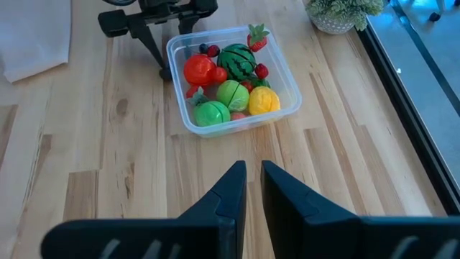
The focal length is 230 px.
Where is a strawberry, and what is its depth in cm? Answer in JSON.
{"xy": [257, 35], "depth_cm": 38.6}
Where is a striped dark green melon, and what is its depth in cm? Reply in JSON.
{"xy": [235, 55], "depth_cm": 37.9}
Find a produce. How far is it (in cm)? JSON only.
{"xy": [232, 96], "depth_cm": 36.8}
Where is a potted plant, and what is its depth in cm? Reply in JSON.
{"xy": [336, 14], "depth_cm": 43.5}
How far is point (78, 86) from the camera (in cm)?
40.7
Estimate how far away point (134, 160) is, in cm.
35.7
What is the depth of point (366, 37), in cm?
50.8
